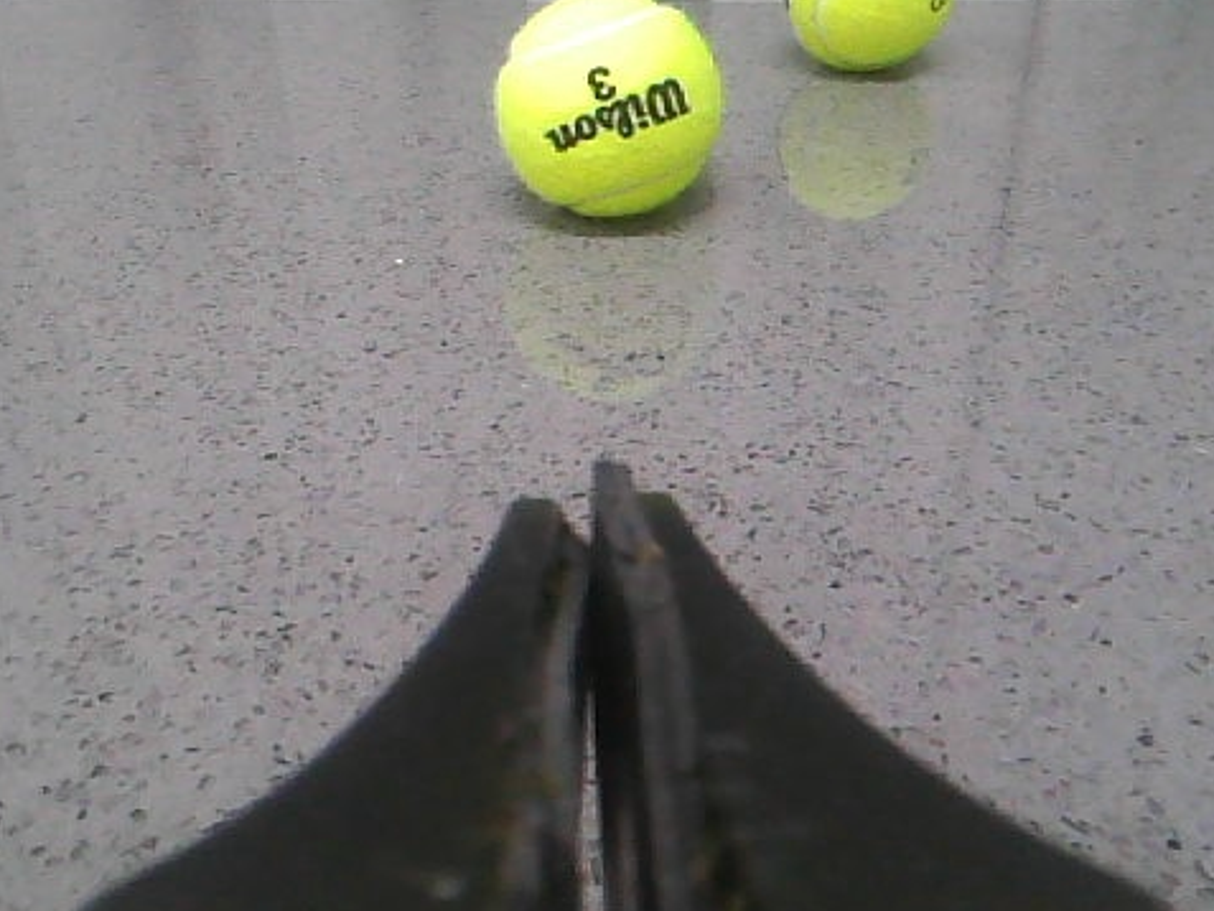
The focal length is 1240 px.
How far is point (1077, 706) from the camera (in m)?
0.203
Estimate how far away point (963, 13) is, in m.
0.615
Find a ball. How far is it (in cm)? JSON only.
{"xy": [609, 97], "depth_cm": 35.7}
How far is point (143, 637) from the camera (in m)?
0.225
